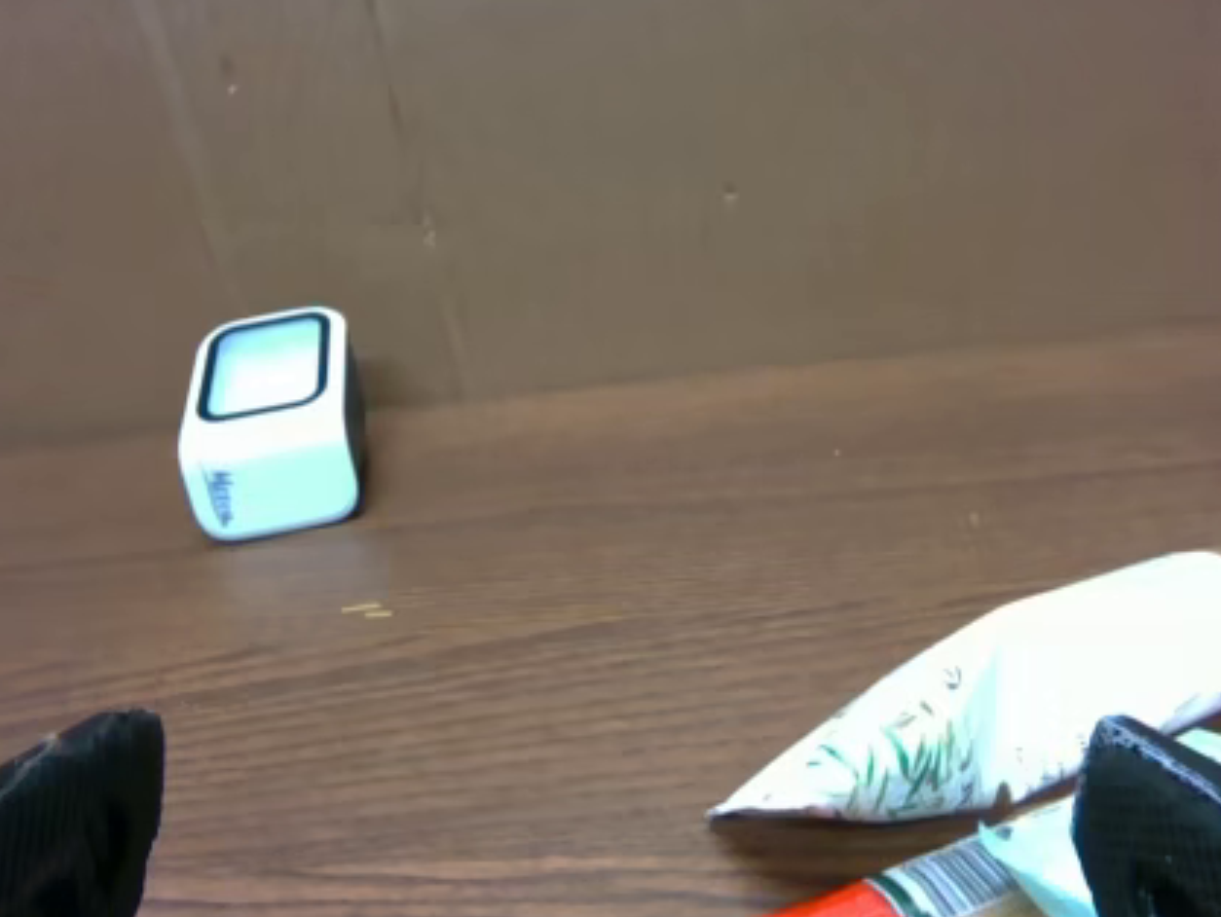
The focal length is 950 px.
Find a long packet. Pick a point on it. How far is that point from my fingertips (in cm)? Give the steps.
Where the fingertips would meet: at (611, 767), depth ≈ 9.5 cm
Long packet: at (1152, 643), depth ≈ 29.4 cm
Forward = object depth − fingertip depth = 29.4 − 9.5 = 19.9 cm
Right of the fingertips ≈ 16.9 cm
Down from the fingertips ≈ 3.5 cm
Total distance = √(forward² + right² + down²) = √(19.9² + 16.9² + 3.5²) = 26.3 cm
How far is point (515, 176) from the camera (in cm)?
58.6
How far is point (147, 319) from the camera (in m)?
0.65
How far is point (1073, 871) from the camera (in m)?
0.22
